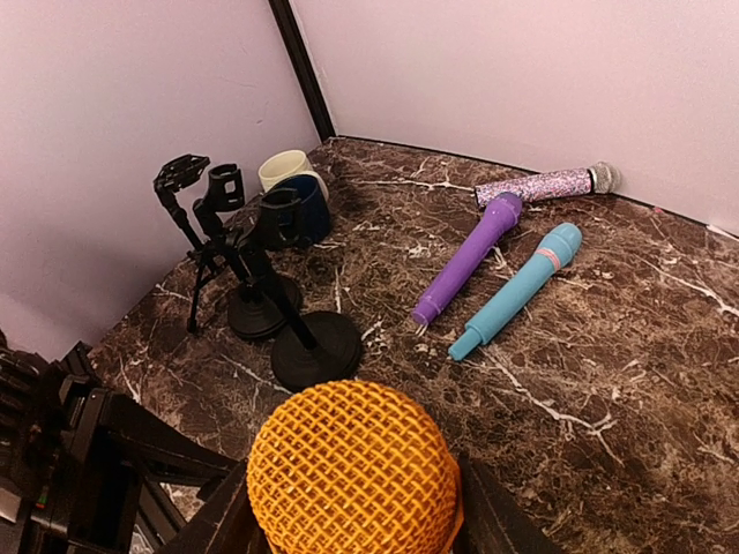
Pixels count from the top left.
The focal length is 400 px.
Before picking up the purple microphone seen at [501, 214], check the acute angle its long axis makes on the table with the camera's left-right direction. 45 deg
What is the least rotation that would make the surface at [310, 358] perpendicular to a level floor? 86 deg
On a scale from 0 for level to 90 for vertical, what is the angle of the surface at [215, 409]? 0 deg
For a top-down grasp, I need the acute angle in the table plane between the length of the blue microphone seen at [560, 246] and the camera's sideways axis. 35 deg
